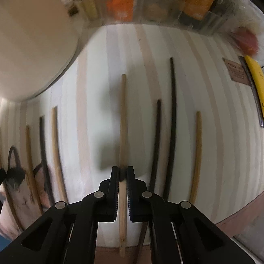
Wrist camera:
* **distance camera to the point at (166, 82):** 15.0 cm.
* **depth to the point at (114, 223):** 12.9 cm.
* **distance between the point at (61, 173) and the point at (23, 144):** 7.8 cm.
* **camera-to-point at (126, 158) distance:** 13.8 cm.
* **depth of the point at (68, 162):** 13.4 cm.
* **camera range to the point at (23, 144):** 13.0 cm.
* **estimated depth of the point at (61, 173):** 13.2 cm.
